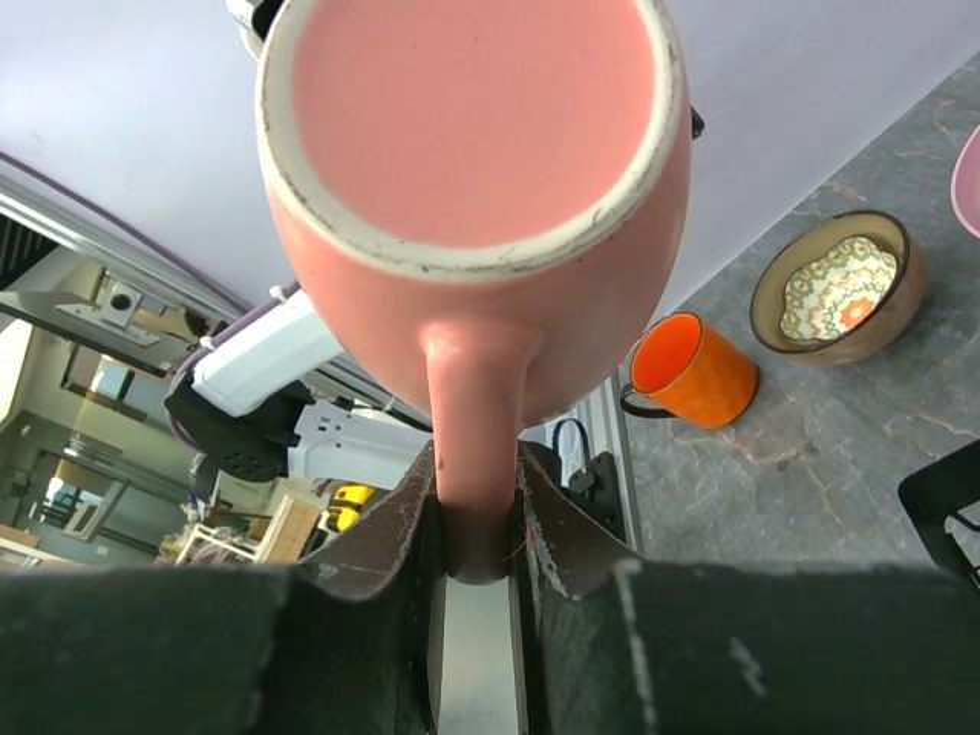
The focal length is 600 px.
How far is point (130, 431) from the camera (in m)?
3.847
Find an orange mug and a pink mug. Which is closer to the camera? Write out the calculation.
Orange mug: at (706, 371), depth ≈ 53.1 cm
Pink mug: at (475, 160), depth ≈ 7.8 cm
Comparison: 7.8 < 53.1
Closer: pink mug
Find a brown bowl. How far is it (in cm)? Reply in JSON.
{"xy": [896, 307], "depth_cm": 41.7}
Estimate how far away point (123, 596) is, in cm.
3.3
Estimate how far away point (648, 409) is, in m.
0.652
